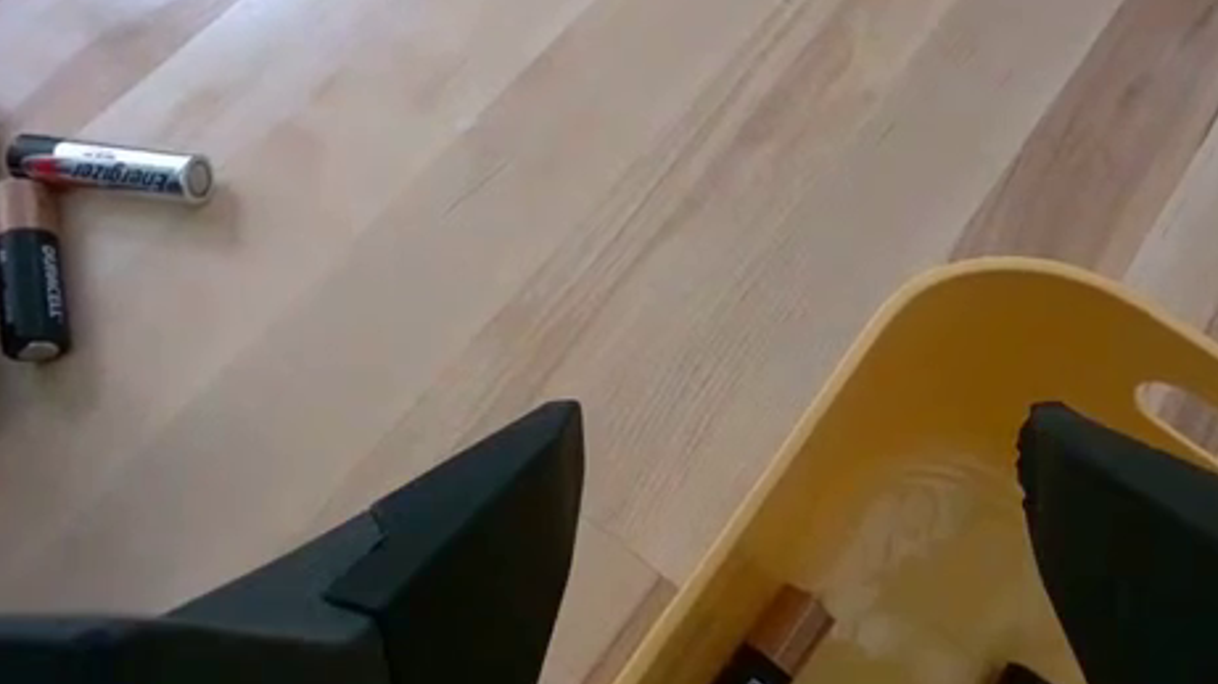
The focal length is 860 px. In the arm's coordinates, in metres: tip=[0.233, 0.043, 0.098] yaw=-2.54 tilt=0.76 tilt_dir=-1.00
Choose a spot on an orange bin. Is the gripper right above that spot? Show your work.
Orange bin: pixel (881, 524)
Spot straight below the gripper: (789, 495)
Gap right in the image ≈ 0.029 m
Gap up in the image ≈ 0.007 m (as if seen from straight overhead; perspective puts the point's pixel below the landing spot)
Image right, in the arm's axes = (cos(yaw), sin(yaw)) = (cos(-2.54), sin(-2.54)) = (-0.824, -0.566)
Image up, in the arm's axes = (-sin(yaw), cos(yaw)) = (0.566, -0.824)
Move = gap right × image right + gap up × image up = 0.029 × (-0.824, -0.566) + 0.007 × (0.566, -0.824) = (-0.020, -0.022) m
Target = tip + move = (0.233, 0.043) + (-0.020, -0.022) = (0.213, 0.021) m
Distance to move = √((-0.020)² + (-0.022)²) = 0.030 m
Lined up (within 0.02 m)? 0.030 ≥ 0.02, so no
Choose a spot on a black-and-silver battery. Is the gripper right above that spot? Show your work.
Black-and-silver battery: pixel (67, 162)
Spot straight below the gripper: (789, 495)
Gap right in the image ≈ -0.189 m
Gap up in the image ≈ 0.099 m
Image right, in the arm's axes = (cos(yaw), sin(yaw)) = (cos(-2.54), sin(-2.54)) = (-0.824, -0.566)
Image up, in the arm's axes = (-sin(yaw), cos(yaw)) = (0.566, -0.824)
Move = gap right × image right + gap up × image up = -0.189 × (-0.824, -0.566) + 0.099 × (0.566, -0.824) = (0.212, 0.025) m
Target = tip + move = (0.233, 0.043) + (0.212, 0.025) = (0.445, 0.068) m
Distance to move = √(0.212² + 0.025²) = 0.213 m
Lined up (within 0.02 m)? 0.213 ≥ 0.02, so no
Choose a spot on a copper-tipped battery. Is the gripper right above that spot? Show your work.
Copper-tipped battery: pixel (35, 342)
Spot straight below the gripper: (789, 495)
Gap right in the image ≈ -0.182 m
Gap up in the image ≈ 0.047 m
Image right, in the arm's axes = (cos(yaw), sin(yaw)) = (cos(-2.54), sin(-2.54)) = (-0.824, -0.566)
Image up, in the arm's axes = (-sin(yaw), cos(yaw)) = (0.566, -0.824)
Move = gap right × image right + gap up × image up = -0.182 × (-0.824, -0.566) + 0.047 × (0.566, -0.824) = (0.177, 0.064) m
Target = tip + move = (0.233, 0.043) + (0.177, 0.064) = (0.410, 0.107) m
Distance to move = √(0.177² + 0.064²) = 0.188 m
Lined up (within 0.02 m)? 0.188 ≥ 0.02, so no
